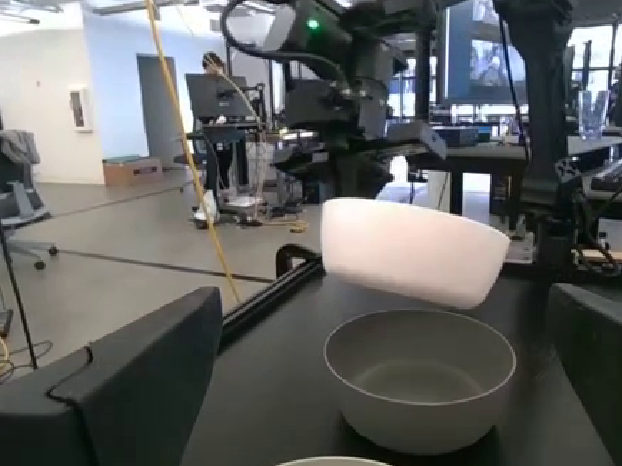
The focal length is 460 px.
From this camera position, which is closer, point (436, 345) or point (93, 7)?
point (436, 345)

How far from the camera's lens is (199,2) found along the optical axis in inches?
215.38

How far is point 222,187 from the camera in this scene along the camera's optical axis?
522.4 cm

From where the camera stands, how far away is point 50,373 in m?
0.068

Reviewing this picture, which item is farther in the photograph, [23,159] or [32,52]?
[32,52]

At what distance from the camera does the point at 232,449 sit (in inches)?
14.86

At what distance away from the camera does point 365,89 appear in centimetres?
43.7

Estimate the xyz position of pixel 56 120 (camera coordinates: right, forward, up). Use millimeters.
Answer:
(-3299, 6229, 1465)

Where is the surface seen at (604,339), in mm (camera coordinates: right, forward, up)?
(55, 83, -20)

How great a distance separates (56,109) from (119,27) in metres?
1.332

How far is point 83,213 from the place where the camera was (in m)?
5.415

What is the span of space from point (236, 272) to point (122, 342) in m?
3.308

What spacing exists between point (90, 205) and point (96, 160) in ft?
2.764

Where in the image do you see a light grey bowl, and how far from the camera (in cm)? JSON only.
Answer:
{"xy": [421, 376], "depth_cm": 43.9}

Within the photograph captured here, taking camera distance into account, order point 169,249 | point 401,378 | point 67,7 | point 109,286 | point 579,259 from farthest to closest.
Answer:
point 67,7
point 169,249
point 109,286
point 579,259
point 401,378

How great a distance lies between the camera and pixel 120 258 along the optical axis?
3.827m

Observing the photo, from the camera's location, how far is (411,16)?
0.440m

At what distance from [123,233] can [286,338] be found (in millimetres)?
4327
